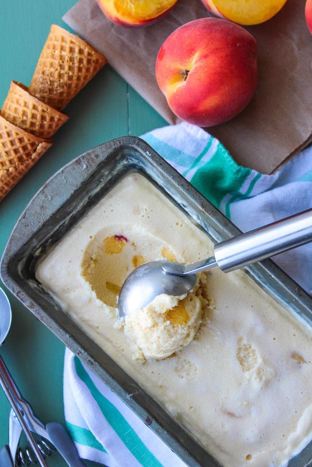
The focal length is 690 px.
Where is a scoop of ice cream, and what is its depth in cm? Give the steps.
Position in the image: (165, 323)
Opposite edges: (132, 349), (205, 278)
Apparent span = √((205 - 132)² + (349 - 278)²) = 102 px
Actual span ≈ 6.7 cm
Distance from the camera = focal length × actual span / apparent span = 690 × 6.7 / 102 = 45.3 cm
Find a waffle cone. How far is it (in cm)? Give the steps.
Position in the image: (64, 68)
Opposite edges: (44, 101), (80, 38)
Apparent span = √((80 - 44)² + (101 - 38)²) = 73 px
Actual span ≈ 5.4 cm
Distance from the camera = focal length × actual span / apparent span = 690 × 5.4 / 73 = 51.0 cm
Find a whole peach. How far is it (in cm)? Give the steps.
Position in the image: (208, 71)
Opposite edges: (192, 123), (222, 19)
Apparent span = √((222 - 192)² + (123 - 19)²) = 108 px
Actual span ≈ 7.6 cm
Distance from the camera = focal length × actual span / apparent span = 690 × 7.6 / 108 = 48.6 cm
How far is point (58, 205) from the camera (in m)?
0.449
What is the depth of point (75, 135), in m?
0.532
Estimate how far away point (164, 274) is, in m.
0.452
